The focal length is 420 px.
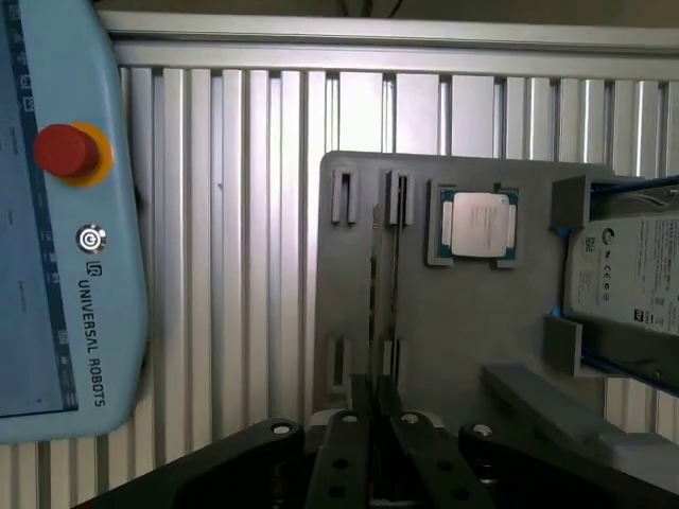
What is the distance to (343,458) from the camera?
0.287ft

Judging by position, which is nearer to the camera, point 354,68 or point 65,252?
point 65,252

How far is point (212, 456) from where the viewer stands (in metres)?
0.087

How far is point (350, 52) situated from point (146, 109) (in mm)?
146

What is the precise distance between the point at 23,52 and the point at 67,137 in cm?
6.5

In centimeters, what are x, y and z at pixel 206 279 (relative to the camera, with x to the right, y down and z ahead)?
(-9.2, 1.4, 29.0)

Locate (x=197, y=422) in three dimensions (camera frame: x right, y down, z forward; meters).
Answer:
(-0.099, 0.115, 0.292)

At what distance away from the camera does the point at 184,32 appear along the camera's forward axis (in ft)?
0.927

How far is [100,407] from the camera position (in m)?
0.257

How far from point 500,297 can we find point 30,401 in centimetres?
31.5

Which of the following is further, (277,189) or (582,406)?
(277,189)

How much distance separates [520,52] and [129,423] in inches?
15.01

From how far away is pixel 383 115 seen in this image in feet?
0.963

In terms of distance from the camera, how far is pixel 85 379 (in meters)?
0.255

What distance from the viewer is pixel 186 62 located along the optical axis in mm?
285

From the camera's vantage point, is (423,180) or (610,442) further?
(423,180)

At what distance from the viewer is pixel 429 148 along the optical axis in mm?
293
